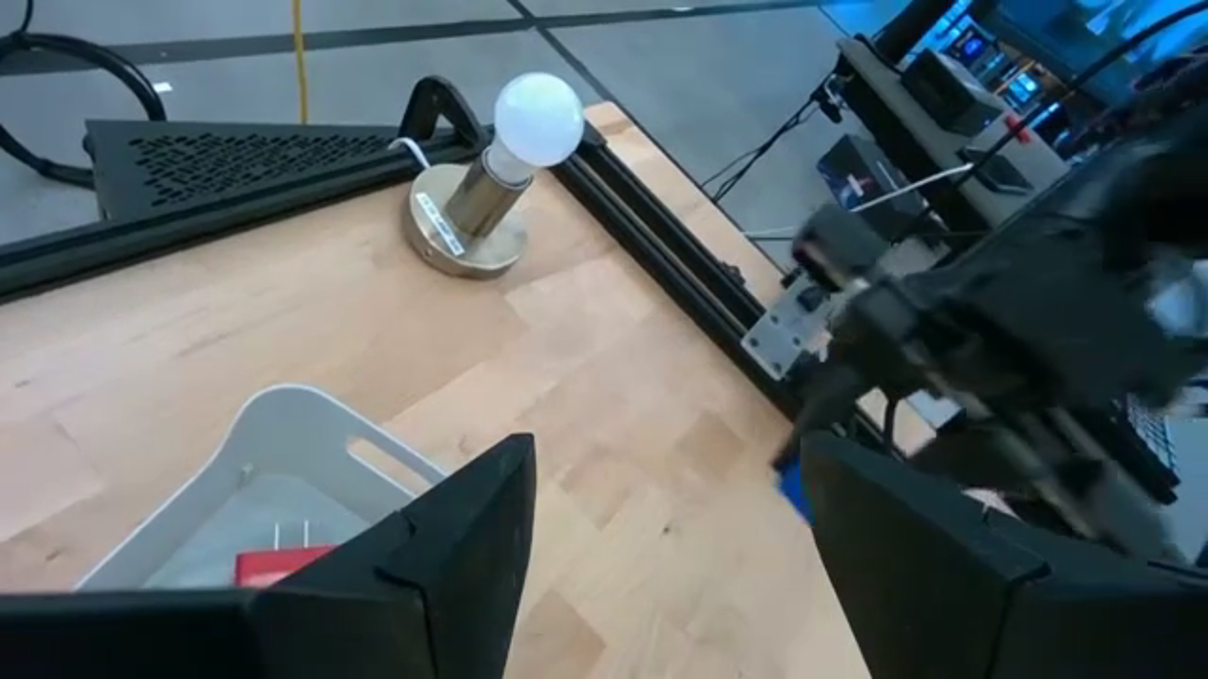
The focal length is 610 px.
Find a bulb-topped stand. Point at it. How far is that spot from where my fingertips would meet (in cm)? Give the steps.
Where the fingertips would meet: at (665, 453), depth ≈ 11.0 cm
Bulb-topped stand: at (467, 236), depth ≈ 46.1 cm
Ahead = object depth − fingertip depth = 46.1 − 11.0 = 35.1 cm
Right of the fingertips ≈ -11.7 cm
Down from the fingertips ≈ -10.2 cm
Distance = √(ahead² + right² + down²) = √(35.1² + (-11.7)² + (-10.2)²) = 38.4 cm
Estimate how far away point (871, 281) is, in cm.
25.9
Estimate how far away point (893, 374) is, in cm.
25.5
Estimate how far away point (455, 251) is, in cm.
45.2
